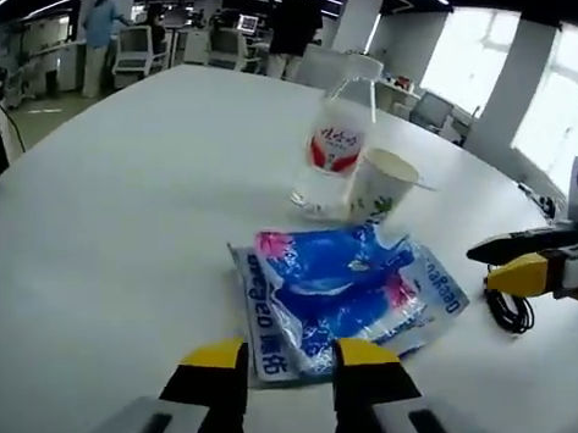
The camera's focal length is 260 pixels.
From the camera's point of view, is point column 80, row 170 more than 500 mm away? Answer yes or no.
No.
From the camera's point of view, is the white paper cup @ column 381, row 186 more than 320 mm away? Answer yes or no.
No.
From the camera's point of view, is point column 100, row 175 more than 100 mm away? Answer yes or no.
Yes.
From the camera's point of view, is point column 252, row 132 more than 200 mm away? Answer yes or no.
Yes.
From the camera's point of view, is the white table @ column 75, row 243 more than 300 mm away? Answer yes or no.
No.
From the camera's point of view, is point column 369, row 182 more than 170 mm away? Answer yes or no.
Yes.
